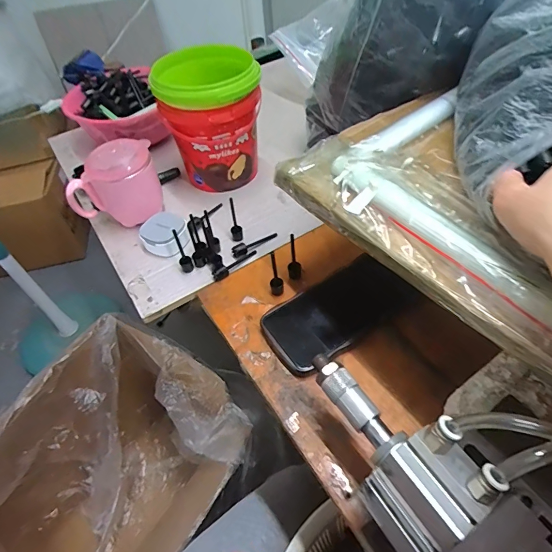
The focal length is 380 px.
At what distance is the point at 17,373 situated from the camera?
1290 mm

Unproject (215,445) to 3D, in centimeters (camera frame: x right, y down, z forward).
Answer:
(-9.8, 27.6, 62.3)

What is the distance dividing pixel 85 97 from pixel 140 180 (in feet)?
0.908

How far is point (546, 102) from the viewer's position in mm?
268

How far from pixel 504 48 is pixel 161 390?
2.227 feet

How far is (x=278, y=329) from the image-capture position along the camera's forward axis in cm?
38.2

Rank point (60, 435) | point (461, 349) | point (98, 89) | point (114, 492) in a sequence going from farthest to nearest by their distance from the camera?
point (114, 492) > point (60, 435) > point (98, 89) > point (461, 349)

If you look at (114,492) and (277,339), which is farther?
(114,492)

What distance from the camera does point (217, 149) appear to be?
49.6cm

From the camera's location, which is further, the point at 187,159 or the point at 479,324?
the point at 187,159

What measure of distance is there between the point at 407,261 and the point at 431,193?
0.219 ft

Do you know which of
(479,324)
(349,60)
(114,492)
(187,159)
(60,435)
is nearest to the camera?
(479,324)

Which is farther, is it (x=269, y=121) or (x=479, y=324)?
(x=269, y=121)

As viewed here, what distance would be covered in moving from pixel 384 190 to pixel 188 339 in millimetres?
1072

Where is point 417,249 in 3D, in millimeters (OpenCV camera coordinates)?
(99, -19, 268)

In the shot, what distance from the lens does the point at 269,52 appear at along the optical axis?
0.915 meters

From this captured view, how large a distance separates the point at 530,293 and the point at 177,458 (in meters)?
0.892

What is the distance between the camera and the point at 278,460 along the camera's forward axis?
689mm

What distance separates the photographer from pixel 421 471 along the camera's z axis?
0.713ft

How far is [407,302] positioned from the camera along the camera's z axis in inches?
15.62

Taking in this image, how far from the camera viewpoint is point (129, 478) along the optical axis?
87.6cm

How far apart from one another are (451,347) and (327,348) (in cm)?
11.9

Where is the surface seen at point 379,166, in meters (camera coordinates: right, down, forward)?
(0.086, -0.091, 0.315)
